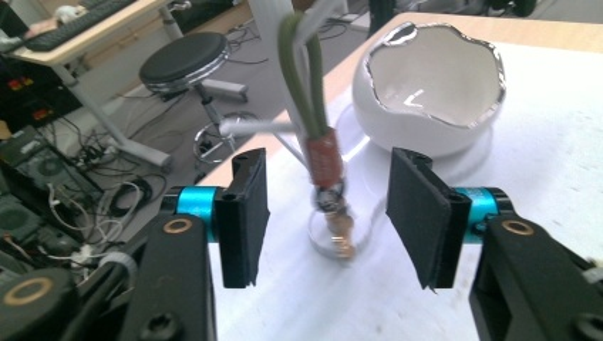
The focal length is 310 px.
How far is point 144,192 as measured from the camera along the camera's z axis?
1.383 metres

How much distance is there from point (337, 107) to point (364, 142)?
0.348ft

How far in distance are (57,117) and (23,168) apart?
3.743 feet

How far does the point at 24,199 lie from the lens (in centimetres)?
109.9

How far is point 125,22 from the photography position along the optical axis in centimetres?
108.5

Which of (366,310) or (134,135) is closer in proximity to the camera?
(366,310)

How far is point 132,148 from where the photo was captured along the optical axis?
61.11 inches

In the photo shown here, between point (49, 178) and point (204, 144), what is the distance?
63.8cm

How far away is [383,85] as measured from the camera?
31.7 cm

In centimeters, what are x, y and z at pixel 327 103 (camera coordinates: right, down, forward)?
(3.8, -9.9, 45.0)

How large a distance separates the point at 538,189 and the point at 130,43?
178.8cm

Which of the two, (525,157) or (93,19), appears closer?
(525,157)

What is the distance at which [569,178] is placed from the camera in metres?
0.274

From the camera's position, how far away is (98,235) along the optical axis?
127.2 cm

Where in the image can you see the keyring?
(323,152)

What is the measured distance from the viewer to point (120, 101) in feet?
6.897

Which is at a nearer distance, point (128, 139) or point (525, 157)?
point (525, 157)

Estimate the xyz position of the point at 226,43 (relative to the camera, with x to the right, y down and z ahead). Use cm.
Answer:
(-25.2, -42.8, 103.4)
